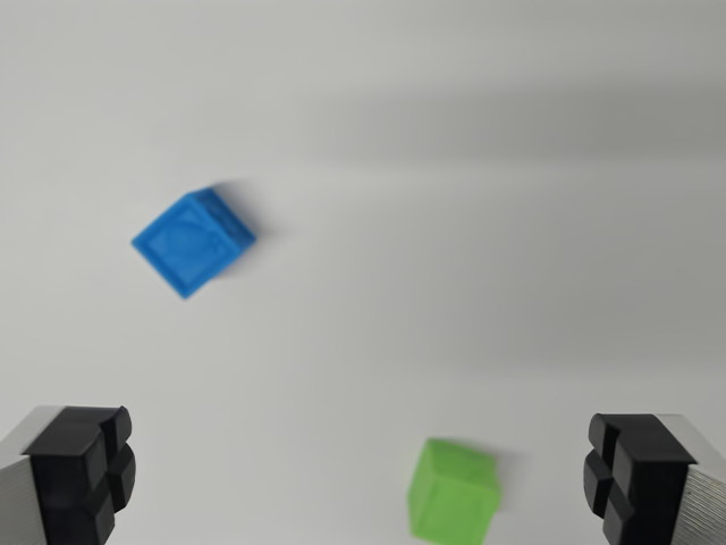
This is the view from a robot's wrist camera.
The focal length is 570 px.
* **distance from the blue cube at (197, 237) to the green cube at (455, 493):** 26.3 cm
